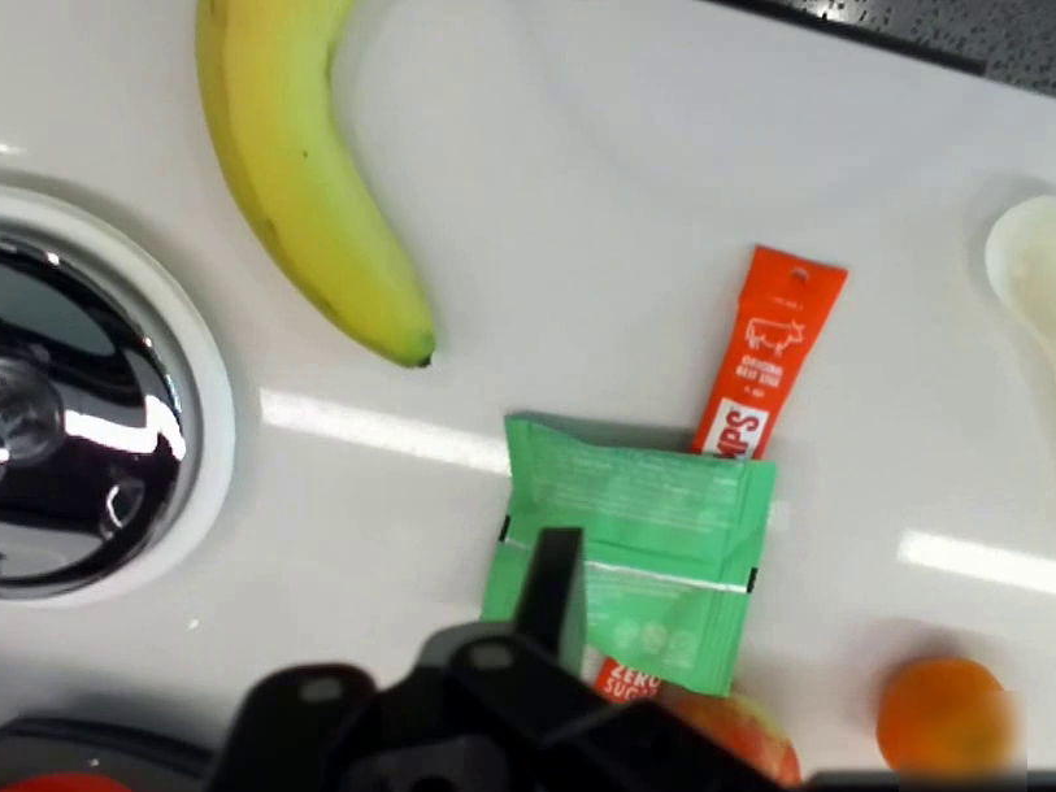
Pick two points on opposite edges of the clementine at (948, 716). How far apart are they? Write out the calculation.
True size: about 5.0 cm
Endpoints: (879, 709), (1012, 724)
Apparent size = sqrt((1012 - 879)^2 + (724 - 709)^2) = 134 px
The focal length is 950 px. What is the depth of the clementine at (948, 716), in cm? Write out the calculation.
Depth = focal length * true size / apparent size = 950 * 5.0 / 134 = 35.4 cm
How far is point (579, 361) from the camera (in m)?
0.35
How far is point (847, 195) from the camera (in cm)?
33.8
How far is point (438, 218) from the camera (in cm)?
33.3
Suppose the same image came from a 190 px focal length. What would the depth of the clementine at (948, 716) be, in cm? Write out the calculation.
Depth = focal length * true size / apparent size = 190 * 5.0 / 134 = 7.1 cm
